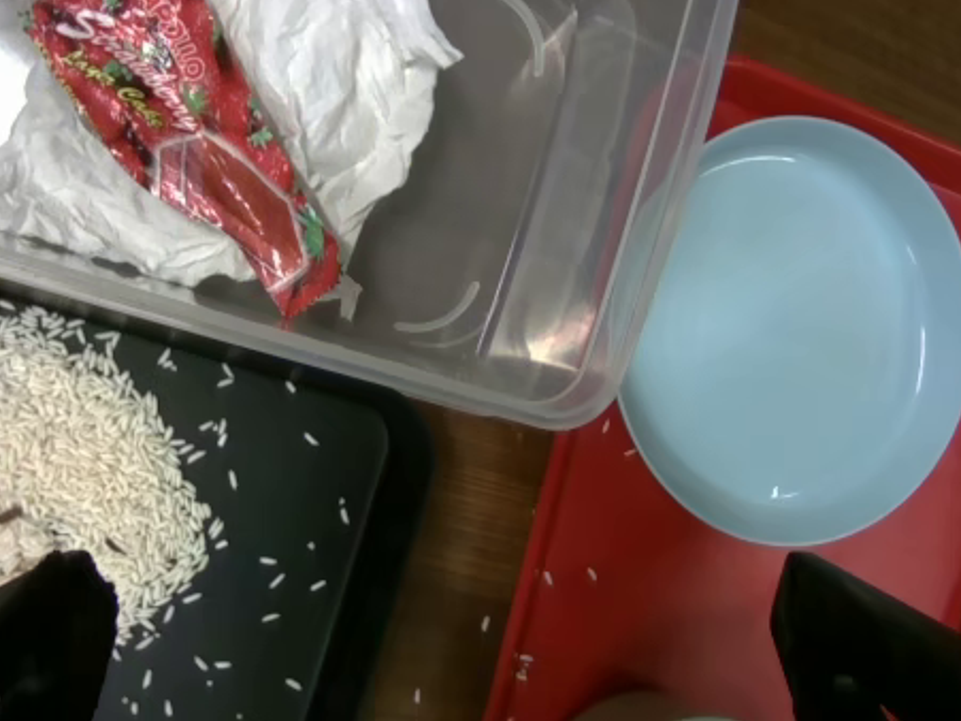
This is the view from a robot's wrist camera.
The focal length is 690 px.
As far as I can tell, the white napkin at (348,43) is 23.1 cm from the camera.
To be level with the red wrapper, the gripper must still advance 16.1 cm.
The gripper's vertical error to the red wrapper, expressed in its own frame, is 4.0 cm up.
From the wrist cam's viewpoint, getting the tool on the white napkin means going up.
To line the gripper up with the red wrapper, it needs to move 8.3 cm left.
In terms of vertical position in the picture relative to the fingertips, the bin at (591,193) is further up.
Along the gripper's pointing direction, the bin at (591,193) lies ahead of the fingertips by 21.6 cm.
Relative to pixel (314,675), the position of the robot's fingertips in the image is higher.
